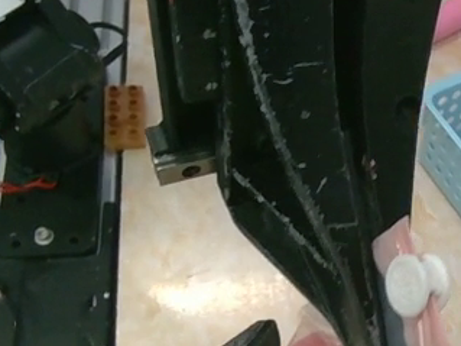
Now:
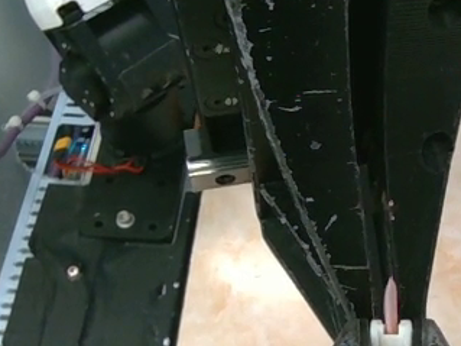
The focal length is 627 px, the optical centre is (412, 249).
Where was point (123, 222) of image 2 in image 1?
[42, 239]
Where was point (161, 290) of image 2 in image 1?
[91, 302]
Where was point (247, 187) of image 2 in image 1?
[167, 191]
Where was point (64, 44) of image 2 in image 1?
out of view
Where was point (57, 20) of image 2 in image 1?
out of view
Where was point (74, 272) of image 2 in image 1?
out of view
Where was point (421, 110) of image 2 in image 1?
moved
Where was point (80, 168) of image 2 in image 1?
out of view
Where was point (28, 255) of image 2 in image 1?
out of view
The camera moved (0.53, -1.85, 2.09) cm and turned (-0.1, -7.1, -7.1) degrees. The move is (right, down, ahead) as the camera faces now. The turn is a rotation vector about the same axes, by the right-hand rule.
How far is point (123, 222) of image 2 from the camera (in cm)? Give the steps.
Same point in image 1: (42, 239)
Lens distortion: small
Corrected for the turn = (42, 239) rotated by (0.1, 7.1, 7.1) degrees = (144, 200)
Parallax in y = 200 − 222 = -22 px
Pixels from centre = 200 − 249 = -49 px
Depth = (focal length × move down − pixels from centre × move ahead) ÷ parallax = (627 × (-1.85) − (-49) × 2.09) ÷ (-22) = (-1159.95 − (-102.41)) ÷ (-22) = -1057.54 ÷ (-22) = 48.1 cm
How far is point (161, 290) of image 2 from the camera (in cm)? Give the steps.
Same point in image 1: (91, 302)
Lens distortion: small
Corrected for the turn = (91, 302) rotated by (0.1, 7.1, 7.1) degrees = (180, 265)
Parallax in y = 265 − 290 = -25 px
Pixels from centre = 265 − 249 = 16 px
Depth = (focal length × move down − pixels from centre × move ahead) ÷ parallax = (627 × (-1.85) − 16 × 2.09) ÷ (-25) = (-1159.95 − 33.44) ÷ (-25) = -1193.39 ÷ (-25) = 47.7 cm
